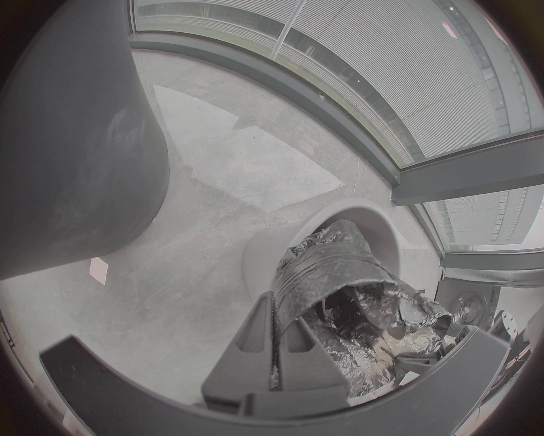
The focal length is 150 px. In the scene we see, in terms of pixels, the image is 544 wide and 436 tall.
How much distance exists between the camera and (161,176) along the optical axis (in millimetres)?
216

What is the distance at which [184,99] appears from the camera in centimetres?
27.8

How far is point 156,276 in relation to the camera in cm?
25.2

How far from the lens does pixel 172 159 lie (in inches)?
10.88

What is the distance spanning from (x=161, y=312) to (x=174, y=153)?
1.181 ft

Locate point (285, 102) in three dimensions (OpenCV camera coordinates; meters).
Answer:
(0.041, -0.356, 0.373)

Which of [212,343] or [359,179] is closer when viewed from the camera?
[212,343]

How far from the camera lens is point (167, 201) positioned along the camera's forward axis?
0.271m

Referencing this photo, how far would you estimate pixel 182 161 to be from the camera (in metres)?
0.284

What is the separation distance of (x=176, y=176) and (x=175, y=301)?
27.5 centimetres

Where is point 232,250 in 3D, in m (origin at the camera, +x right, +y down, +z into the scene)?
(-0.087, 0.069, 0.315)

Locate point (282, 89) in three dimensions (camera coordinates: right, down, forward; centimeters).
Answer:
(3.4, -40.2, 36.4)

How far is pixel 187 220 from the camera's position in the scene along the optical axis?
0.285m

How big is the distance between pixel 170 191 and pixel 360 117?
25.09 inches

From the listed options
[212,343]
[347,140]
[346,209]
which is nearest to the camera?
[346,209]

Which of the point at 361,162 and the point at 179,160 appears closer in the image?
the point at 179,160

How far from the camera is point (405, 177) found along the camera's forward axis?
510mm

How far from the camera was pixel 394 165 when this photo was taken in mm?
520

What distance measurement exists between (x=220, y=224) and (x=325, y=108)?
0.474 metres

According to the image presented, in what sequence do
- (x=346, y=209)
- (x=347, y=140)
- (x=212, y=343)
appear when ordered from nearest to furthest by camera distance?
(x=346, y=209), (x=212, y=343), (x=347, y=140)

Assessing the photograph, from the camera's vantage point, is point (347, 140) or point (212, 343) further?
point (347, 140)

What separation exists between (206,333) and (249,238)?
257mm

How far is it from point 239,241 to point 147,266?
0.697 ft
